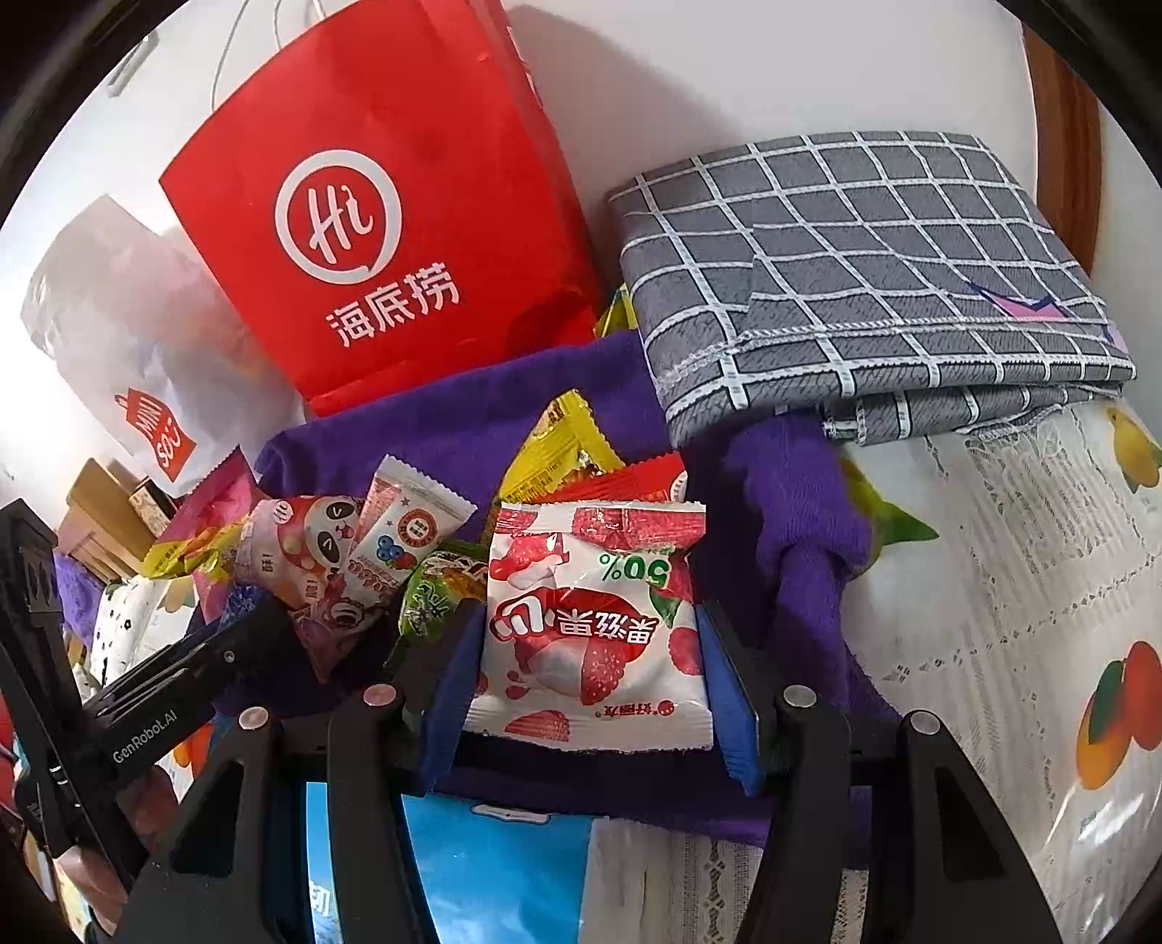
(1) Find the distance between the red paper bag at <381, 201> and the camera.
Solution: about 176 mm
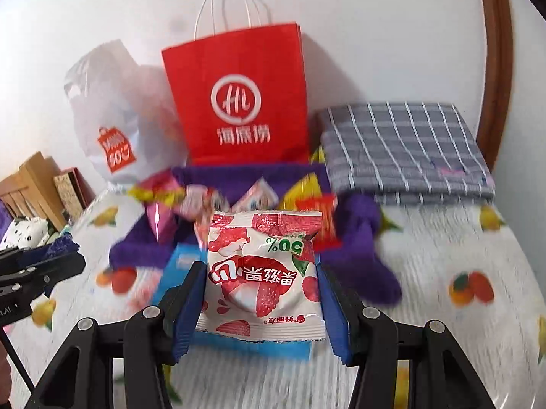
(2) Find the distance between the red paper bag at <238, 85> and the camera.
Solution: about 337 mm
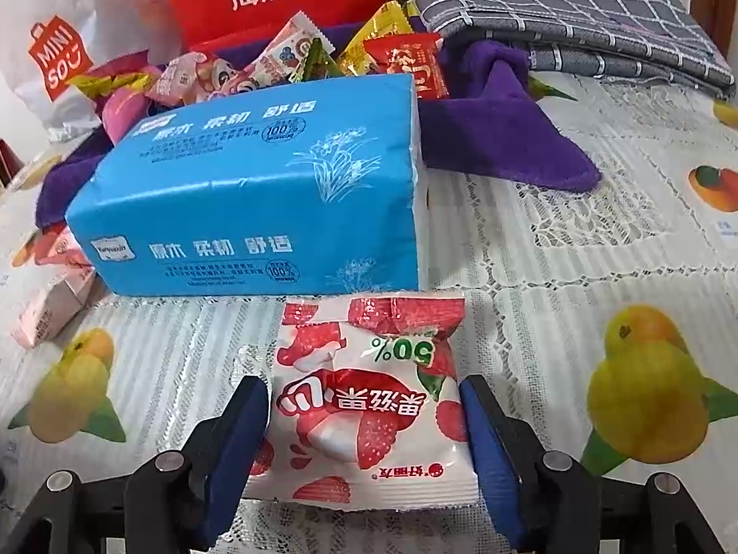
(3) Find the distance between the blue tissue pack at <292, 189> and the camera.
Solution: about 122 mm
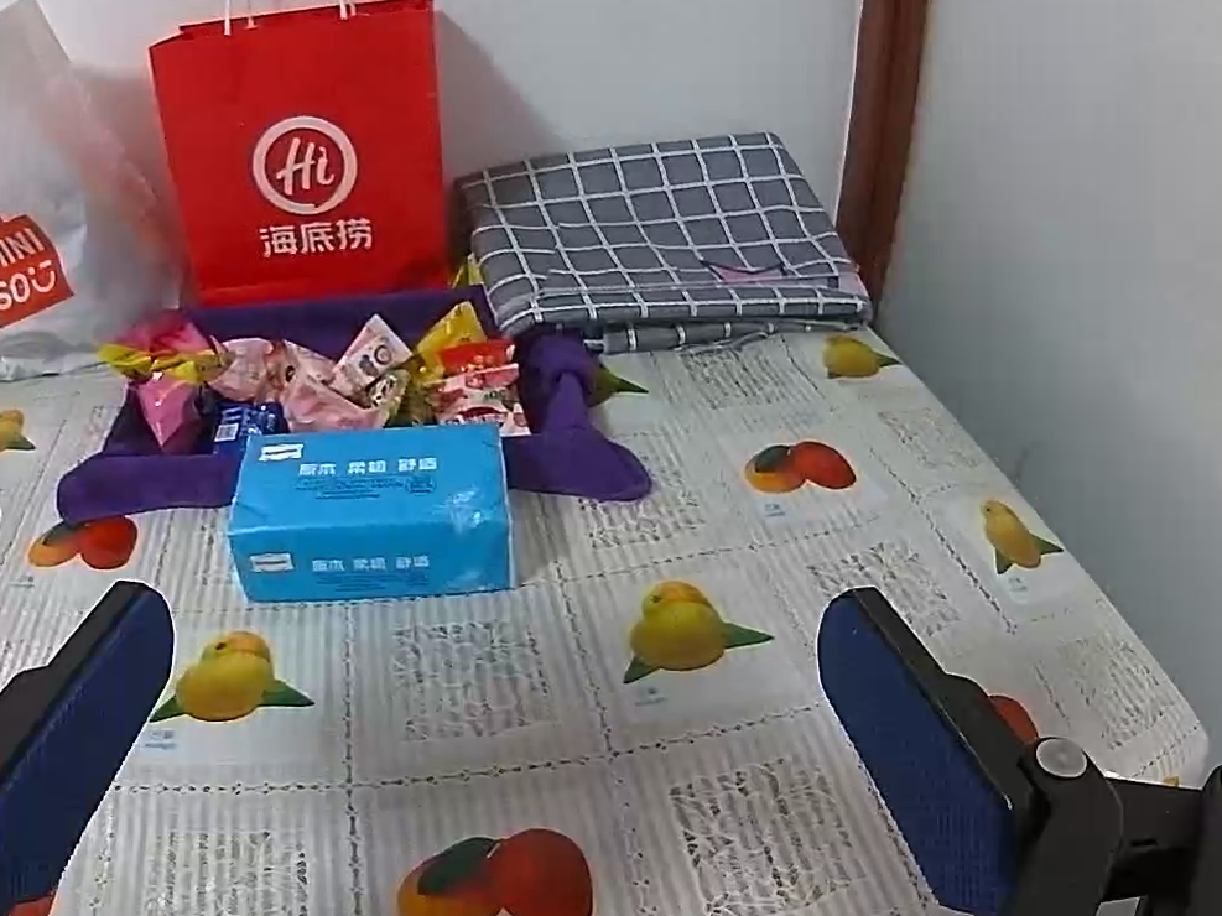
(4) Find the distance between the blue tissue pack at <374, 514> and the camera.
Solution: about 395 mm
